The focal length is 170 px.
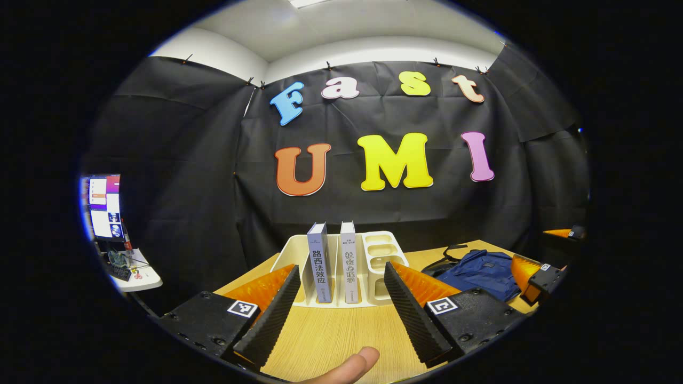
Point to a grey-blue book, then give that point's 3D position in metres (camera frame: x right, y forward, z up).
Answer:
[319,264], at (-0.049, 0.356, -0.183)

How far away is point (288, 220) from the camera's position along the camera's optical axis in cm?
79.9

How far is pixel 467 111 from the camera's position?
2.053 ft

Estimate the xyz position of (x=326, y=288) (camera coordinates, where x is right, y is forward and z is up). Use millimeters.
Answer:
(-35, 363, -268)

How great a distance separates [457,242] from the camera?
2.214 feet

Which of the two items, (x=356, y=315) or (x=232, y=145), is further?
(x=232, y=145)

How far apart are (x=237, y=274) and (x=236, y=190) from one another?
1.798 ft

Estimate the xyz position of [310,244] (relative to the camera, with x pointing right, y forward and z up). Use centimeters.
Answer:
(-6.7, 35.4, -12.6)

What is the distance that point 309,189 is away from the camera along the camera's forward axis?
2.613 feet

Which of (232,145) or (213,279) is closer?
(213,279)

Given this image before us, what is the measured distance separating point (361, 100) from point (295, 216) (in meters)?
0.776

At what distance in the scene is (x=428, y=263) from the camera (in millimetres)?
564

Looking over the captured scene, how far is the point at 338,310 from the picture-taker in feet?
1.101

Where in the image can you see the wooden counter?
(331,335)

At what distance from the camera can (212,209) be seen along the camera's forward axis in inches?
26.42

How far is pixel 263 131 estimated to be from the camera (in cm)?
85.2

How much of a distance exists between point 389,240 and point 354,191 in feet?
1.120

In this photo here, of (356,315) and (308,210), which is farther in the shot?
(308,210)

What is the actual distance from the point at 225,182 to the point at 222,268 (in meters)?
0.527

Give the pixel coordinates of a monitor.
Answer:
(102, 207)

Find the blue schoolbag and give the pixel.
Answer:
[479,272]

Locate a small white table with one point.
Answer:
(140, 278)

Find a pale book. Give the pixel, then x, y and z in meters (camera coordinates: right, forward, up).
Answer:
(349, 264), at (0.021, 0.354, -0.180)
